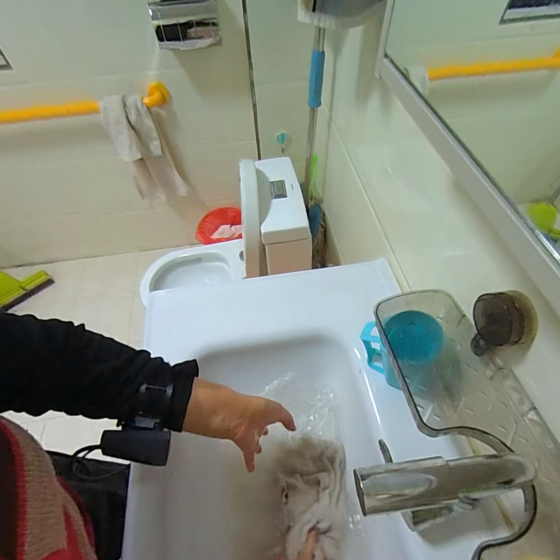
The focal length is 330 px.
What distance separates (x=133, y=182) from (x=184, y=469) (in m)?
1.334

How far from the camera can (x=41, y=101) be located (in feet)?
4.153

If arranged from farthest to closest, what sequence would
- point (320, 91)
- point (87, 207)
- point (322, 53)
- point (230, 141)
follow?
point (87, 207)
point (230, 141)
point (320, 91)
point (322, 53)

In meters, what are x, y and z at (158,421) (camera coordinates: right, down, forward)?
(-0.137, 0.161, 0.364)

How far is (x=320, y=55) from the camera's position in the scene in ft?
2.863

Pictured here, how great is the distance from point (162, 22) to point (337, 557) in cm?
146.5

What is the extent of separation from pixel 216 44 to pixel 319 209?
0.659m

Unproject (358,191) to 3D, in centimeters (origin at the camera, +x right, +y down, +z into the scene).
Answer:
(27.3, -30.6, 115.3)

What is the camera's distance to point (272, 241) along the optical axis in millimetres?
946

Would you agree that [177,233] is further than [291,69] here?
Yes

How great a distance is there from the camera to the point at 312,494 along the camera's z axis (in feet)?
1.704

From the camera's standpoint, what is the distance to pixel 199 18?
1.072m

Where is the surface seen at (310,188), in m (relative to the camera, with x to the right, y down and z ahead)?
(0.116, -0.348, 1.266)

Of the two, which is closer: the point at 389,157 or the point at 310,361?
the point at 310,361

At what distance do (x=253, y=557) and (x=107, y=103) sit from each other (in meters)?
1.401

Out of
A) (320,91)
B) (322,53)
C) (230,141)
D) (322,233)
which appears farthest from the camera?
(230,141)

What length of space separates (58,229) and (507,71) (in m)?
2.482

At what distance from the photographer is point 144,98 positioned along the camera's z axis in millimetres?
1292

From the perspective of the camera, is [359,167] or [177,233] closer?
[359,167]

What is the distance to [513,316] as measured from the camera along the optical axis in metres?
0.326

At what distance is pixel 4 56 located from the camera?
47.19 inches

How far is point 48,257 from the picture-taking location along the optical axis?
1904 millimetres

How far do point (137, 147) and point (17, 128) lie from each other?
50.7 centimetres
